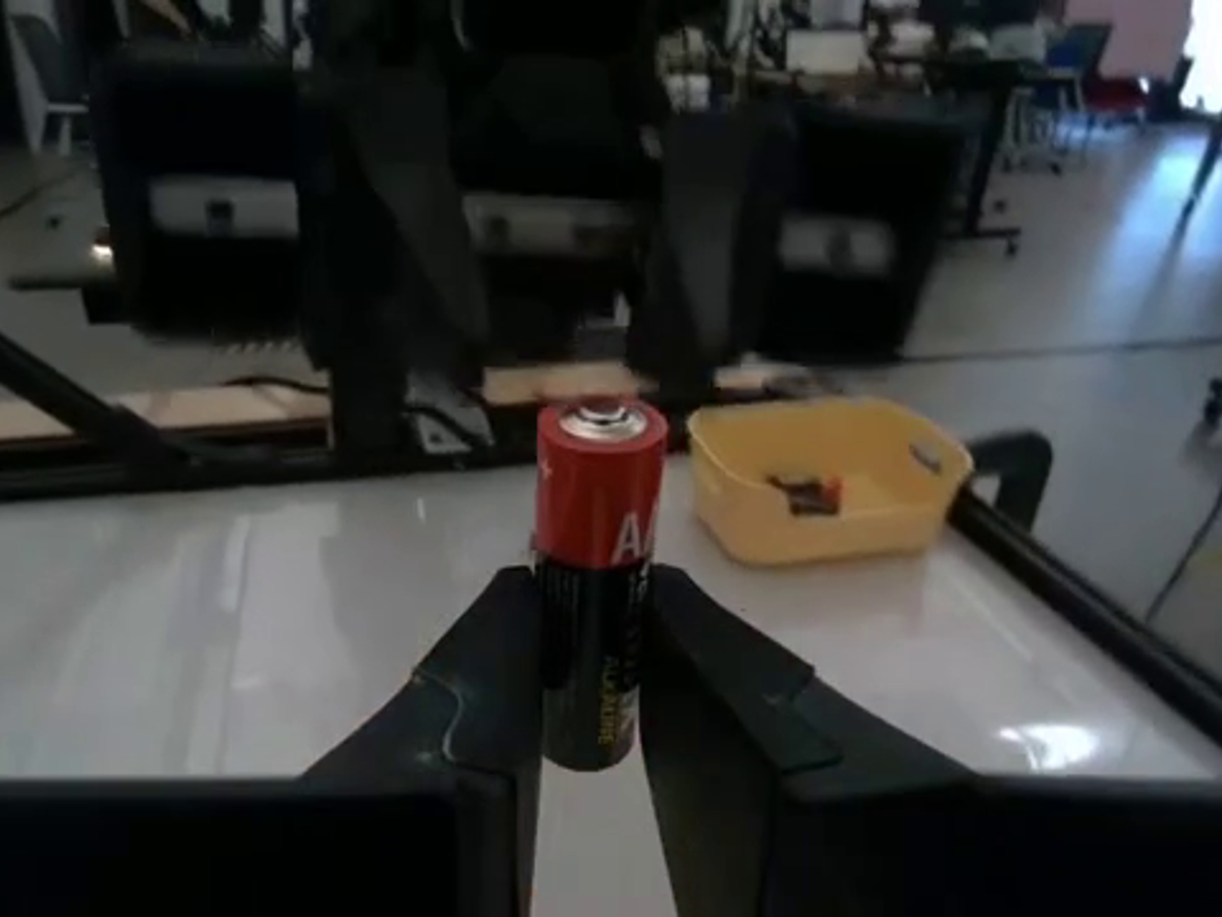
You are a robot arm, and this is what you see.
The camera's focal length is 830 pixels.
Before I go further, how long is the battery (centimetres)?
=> Roughly 4.6 centimeters.
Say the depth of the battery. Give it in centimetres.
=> Roughly 9.3 centimeters.
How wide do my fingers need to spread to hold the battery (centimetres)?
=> Roughly 1.2 centimeters.
